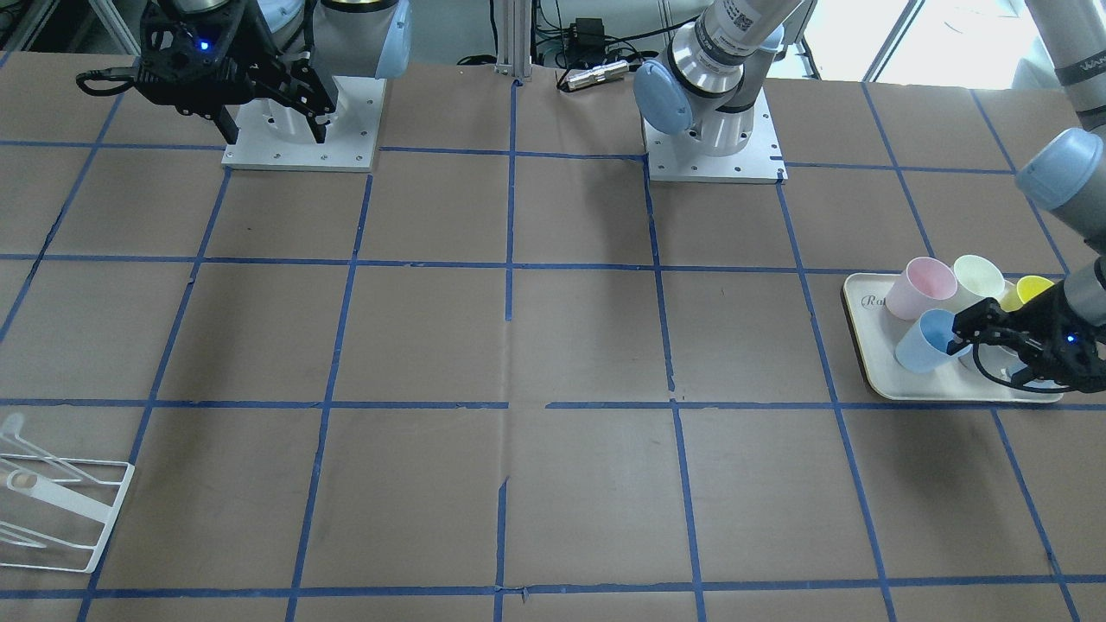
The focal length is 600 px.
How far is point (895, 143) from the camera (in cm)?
115.4
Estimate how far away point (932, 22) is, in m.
2.811
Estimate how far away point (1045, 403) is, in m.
0.890
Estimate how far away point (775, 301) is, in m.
0.960
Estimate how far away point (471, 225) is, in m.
1.006
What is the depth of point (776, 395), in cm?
87.6
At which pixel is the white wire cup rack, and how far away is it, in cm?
(98, 486), 77.0 cm
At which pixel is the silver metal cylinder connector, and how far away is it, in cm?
(613, 71), 118.0 cm
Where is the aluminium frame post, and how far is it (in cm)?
(513, 16), 108.5 cm
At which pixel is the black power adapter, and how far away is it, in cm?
(589, 32), 227.3 cm
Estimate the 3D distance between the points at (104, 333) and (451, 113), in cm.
66.9
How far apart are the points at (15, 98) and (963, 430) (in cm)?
168.4
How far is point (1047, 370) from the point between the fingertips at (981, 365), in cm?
7.6
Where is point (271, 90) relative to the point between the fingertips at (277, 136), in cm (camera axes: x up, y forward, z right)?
2.0, -7.5, 2.9
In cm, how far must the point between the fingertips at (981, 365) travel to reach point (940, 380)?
10.1
